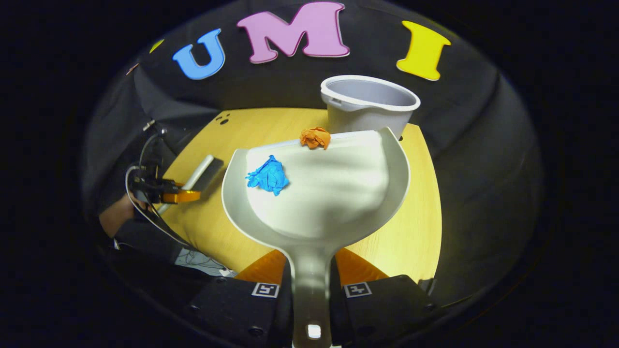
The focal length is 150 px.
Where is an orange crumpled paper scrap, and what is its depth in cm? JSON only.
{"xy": [315, 137], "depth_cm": 16.8}
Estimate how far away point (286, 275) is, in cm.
7.8
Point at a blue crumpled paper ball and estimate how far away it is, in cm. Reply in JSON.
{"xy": [267, 176], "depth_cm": 16.7}
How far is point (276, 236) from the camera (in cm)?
12.8
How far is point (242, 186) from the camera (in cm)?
16.6
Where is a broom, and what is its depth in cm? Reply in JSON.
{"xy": [201, 175], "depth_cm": 25.5}
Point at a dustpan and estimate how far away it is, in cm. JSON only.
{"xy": [333, 193], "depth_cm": 15.0}
